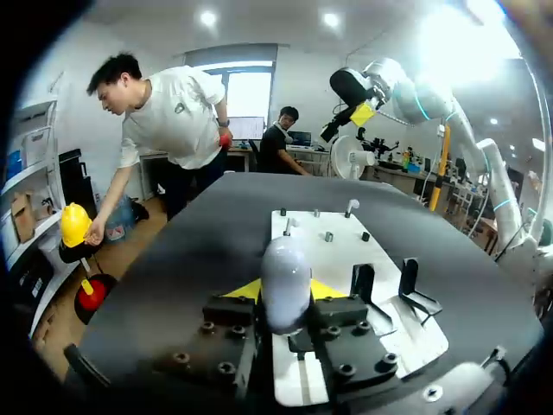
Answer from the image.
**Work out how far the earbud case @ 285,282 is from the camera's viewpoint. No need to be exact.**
8 cm

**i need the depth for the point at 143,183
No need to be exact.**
208 cm

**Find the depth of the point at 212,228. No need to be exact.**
27 cm

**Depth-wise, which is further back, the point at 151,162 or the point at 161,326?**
the point at 151,162

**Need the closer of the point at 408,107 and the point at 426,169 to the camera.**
the point at 408,107

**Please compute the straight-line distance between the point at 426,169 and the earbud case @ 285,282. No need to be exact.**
350 cm

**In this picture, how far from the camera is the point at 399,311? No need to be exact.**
13 cm

